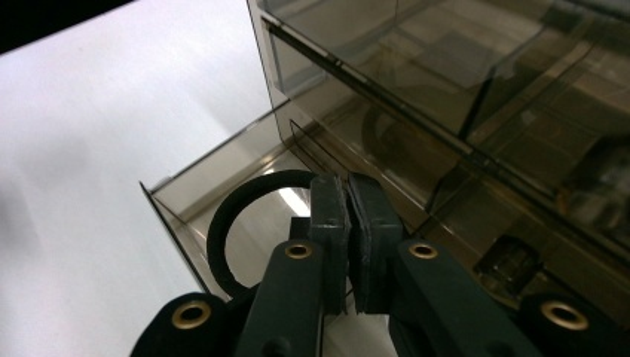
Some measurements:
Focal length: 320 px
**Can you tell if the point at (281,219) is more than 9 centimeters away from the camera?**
yes

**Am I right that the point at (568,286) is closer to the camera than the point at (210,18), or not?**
yes

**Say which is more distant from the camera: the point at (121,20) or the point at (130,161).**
the point at (121,20)

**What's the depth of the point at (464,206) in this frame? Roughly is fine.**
8 centimeters

